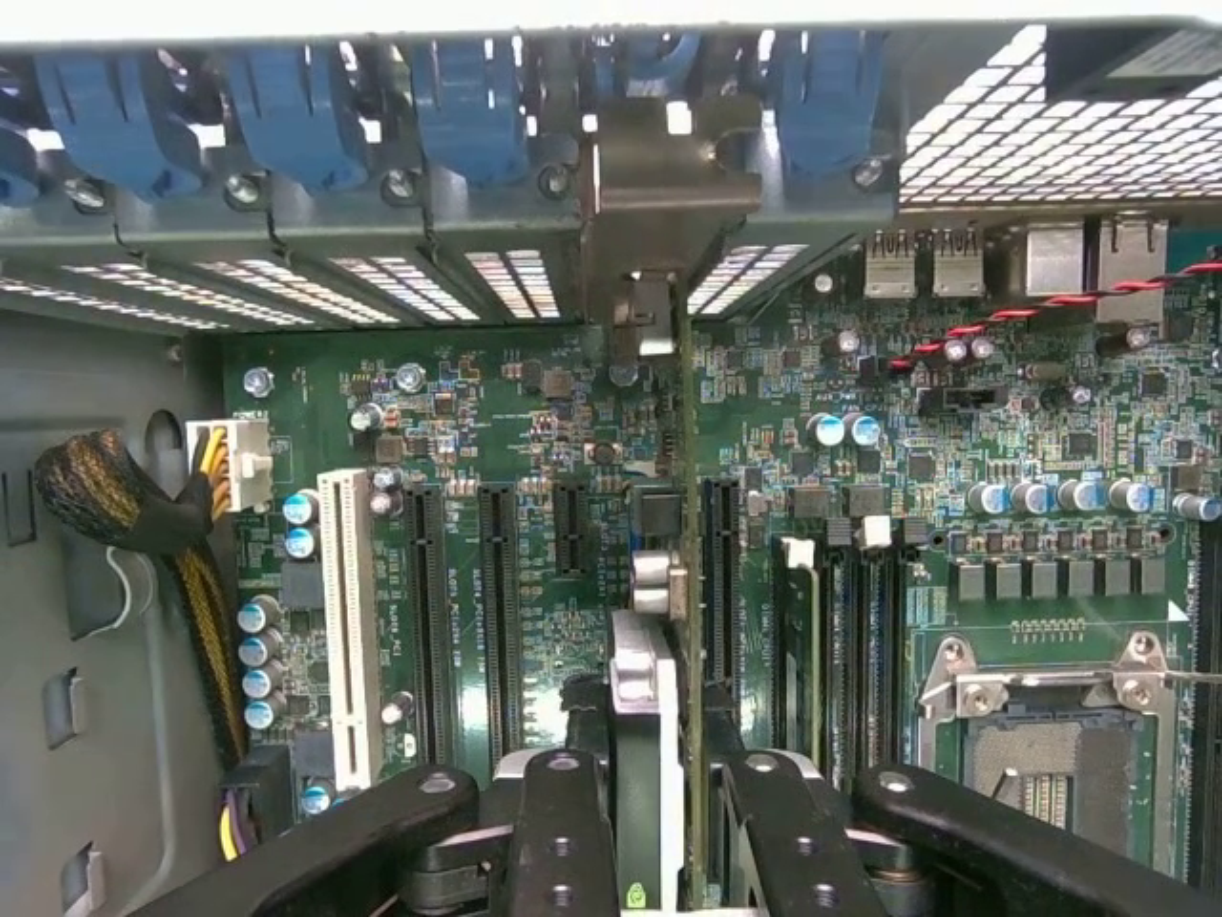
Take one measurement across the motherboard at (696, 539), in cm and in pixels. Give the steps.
True size ≈ 26.8 cm
Endpoints: (262, 509), (1197, 575)
Size in pixels = √((1197 - 262)² + (575 - 509)²) = 937 px
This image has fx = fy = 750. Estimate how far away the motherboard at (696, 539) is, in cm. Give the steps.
Depth = focal length · true size / size in pixels = 750 · 26.8 / 937 = 21.5 cm
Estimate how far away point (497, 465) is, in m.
0.209
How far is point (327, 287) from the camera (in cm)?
13.9
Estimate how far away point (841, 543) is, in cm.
19.4
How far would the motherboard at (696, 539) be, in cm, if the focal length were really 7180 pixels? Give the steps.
Depth = focal length · true size / size in pixels = 7180 · 26.8 / 937 = 205.4 cm
